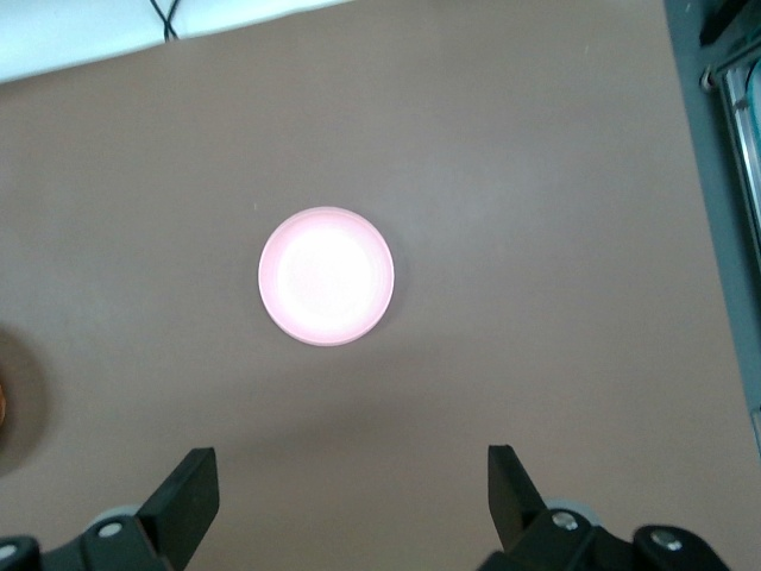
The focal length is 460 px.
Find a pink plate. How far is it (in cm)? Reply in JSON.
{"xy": [326, 264], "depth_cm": 68.1}
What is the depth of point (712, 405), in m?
0.699
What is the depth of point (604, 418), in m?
0.701
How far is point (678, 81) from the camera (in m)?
0.683
